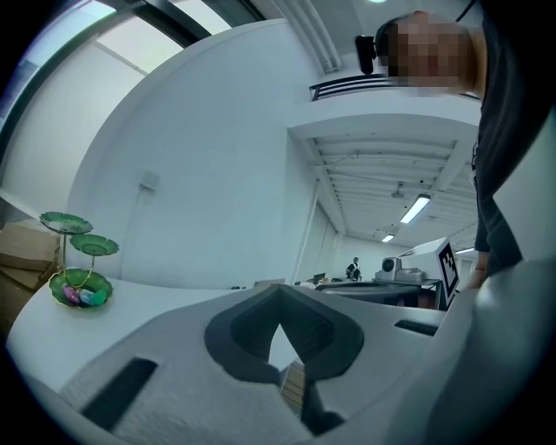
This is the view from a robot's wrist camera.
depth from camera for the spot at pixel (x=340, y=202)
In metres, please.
The camera is separated from the spot at pixel (x=340, y=202) by 3.278 m.
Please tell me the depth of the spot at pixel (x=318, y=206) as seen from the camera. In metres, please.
In this image, the depth of the spot at pixel (x=318, y=206) is roughly 2.927 m.
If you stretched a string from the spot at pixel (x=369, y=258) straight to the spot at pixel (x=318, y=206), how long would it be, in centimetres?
distance from the spot at pixel (x=369, y=258) to the spot at pixel (x=318, y=206) is roughly 336.0 cm
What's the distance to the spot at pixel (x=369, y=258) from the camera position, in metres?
Relative to the camera, the spot at pixel (x=369, y=258) sits at a depth of 4.245 m.
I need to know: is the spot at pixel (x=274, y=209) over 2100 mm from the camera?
No.
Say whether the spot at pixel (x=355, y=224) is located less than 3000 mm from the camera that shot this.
No.
